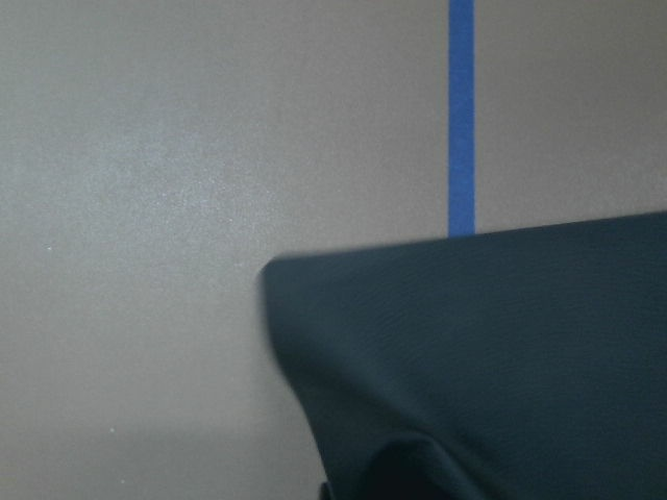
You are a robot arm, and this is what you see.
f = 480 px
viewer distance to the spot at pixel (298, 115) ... 21 centimeters.
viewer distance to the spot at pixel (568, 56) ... 20 centimeters.
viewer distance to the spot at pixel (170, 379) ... 20 centimeters.
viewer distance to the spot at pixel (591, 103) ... 19 centimeters.
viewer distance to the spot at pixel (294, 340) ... 20 centimeters.
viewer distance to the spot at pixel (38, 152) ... 22 centimeters.
